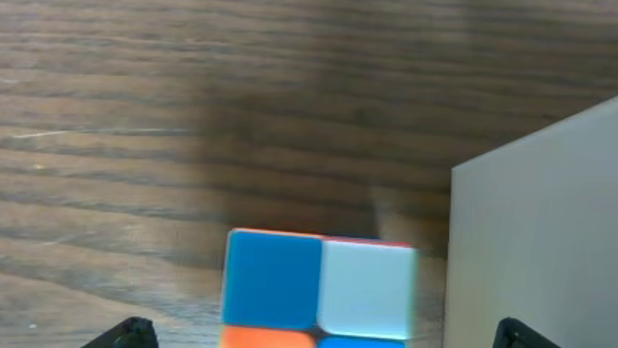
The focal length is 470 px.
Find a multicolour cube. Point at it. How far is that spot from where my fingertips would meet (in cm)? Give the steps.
Where the fingertips would meet: at (310, 344), depth ≈ 9.5 cm
Multicolour cube: at (316, 288), depth ≈ 12.1 cm
Forward = object depth − fingertip depth = 12.1 − 9.5 = 2.6 cm
Right of the fingertips ≈ 0.1 cm
Down from the fingertips ≈ -0.6 cm
Distance = √(forward² + right² + down²) = √(2.6² + 0.1² + (-0.6)²) = 2.7 cm
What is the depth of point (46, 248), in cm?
16.8
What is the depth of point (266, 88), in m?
0.18
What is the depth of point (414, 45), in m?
0.18
